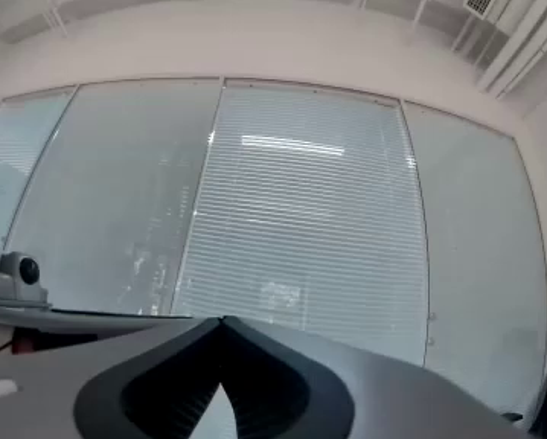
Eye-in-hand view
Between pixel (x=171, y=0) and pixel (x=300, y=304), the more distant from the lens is pixel (x=171, y=0).
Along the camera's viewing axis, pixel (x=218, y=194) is 30.2 in out.
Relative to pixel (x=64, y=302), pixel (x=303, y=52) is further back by 16.7 in.
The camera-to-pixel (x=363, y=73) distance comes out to 40.3 in.
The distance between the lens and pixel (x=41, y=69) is 29.3 in.
